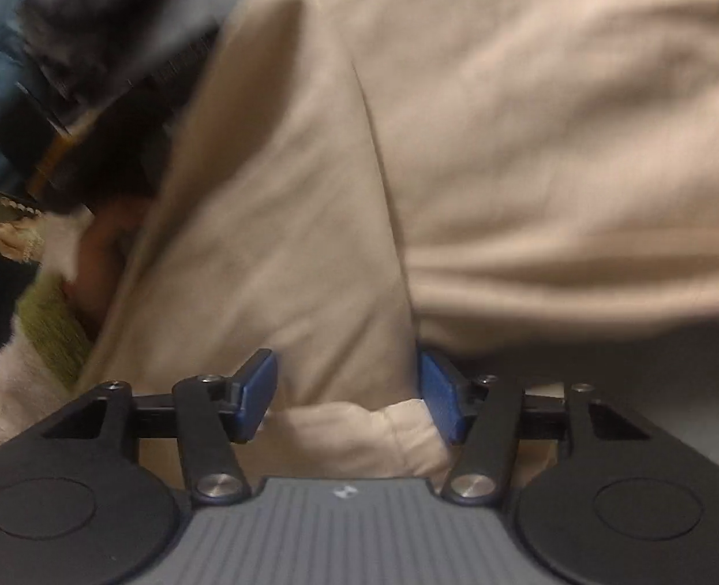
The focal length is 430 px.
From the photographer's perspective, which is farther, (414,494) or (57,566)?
(414,494)

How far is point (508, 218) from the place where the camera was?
5.47 inches

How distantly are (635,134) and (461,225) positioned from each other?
72 millimetres

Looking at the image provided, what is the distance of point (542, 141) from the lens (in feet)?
0.438

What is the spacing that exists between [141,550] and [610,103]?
0.172 metres

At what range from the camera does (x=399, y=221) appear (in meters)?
0.157

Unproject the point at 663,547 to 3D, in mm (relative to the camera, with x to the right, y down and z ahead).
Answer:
(43, 36, 41)

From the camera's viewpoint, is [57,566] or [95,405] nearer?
[57,566]

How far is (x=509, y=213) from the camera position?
13.9cm

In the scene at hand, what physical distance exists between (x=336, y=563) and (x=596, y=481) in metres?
0.043

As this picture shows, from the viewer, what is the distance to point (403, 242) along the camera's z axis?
156 mm

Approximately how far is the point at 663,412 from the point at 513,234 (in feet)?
0.261

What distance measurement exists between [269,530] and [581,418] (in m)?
0.064

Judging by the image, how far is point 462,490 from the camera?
0.196ft

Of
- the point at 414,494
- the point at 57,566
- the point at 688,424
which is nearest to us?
the point at 57,566

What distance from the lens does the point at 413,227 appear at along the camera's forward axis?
155mm

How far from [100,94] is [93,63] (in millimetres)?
44

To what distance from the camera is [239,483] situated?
2.40 inches

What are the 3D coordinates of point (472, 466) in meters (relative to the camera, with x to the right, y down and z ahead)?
(0.019, 0.029, 0.066)

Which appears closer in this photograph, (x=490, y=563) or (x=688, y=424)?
(x=490, y=563)

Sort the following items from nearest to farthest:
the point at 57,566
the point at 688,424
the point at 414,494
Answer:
the point at 57,566 → the point at 414,494 → the point at 688,424

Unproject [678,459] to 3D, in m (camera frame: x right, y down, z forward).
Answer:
(0.058, 0.030, 0.058)

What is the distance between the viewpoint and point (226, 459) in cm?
6.7
